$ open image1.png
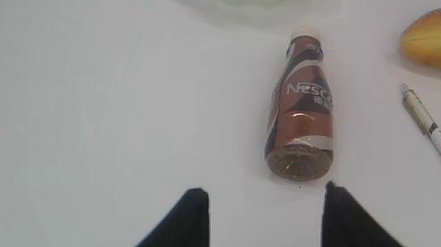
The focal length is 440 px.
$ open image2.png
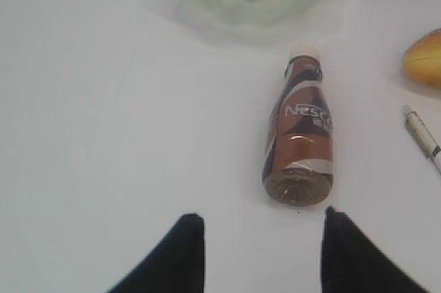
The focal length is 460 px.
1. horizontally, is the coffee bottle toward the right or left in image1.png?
right
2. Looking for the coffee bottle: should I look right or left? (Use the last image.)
right
